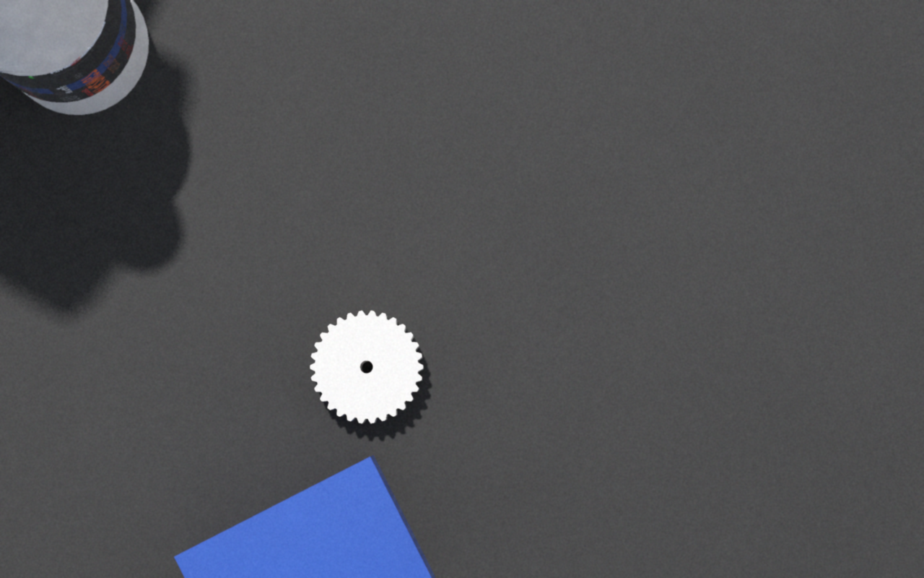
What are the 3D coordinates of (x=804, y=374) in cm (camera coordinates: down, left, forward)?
(3.6, -14.4, 98.9)

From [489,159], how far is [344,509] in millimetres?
162

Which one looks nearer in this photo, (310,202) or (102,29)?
(102,29)

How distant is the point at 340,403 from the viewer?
96.8 cm

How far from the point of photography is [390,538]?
0.946 m

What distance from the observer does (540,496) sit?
986mm

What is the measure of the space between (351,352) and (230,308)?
5.9cm

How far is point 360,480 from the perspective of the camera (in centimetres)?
94.7

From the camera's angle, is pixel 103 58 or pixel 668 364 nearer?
pixel 103 58

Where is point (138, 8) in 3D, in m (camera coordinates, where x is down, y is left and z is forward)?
(-0.119, 0.137, 0.996)

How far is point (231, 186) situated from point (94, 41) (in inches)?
5.06

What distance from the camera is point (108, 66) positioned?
92.8 cm

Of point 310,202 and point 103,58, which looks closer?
point 103,58

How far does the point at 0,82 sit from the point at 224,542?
0.219 m

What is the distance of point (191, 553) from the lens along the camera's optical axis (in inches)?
37.23

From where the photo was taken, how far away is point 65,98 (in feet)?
3.095

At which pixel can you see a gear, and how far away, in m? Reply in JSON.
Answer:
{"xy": [349, 360], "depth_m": 0.969}

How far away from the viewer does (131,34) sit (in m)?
0.945
